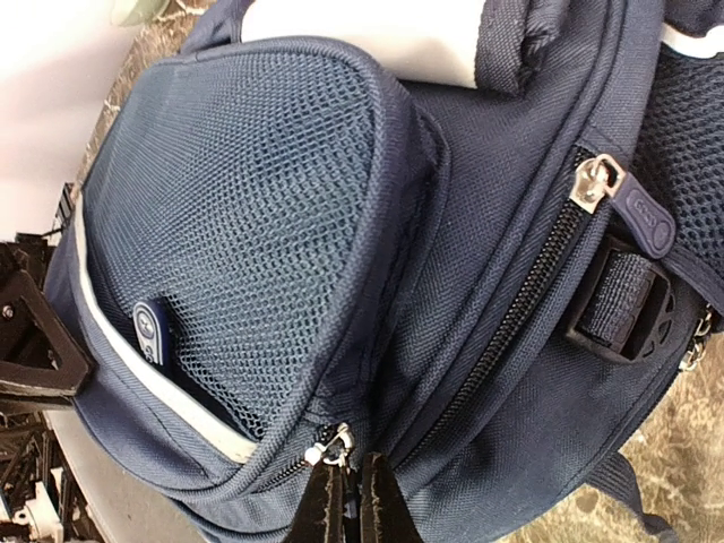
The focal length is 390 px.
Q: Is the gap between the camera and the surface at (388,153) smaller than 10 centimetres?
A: yes
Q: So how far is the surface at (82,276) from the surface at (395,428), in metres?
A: Close to 0.130 metres.
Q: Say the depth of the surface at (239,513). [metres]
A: The depth is 0.112 metres.
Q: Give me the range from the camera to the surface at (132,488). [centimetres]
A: 37.2 centimetres from the camera.
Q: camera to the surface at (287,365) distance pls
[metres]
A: Roughly 0.082 metres from the viewpoint.
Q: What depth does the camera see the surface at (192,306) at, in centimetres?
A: 9.7 centimetres from the camera.
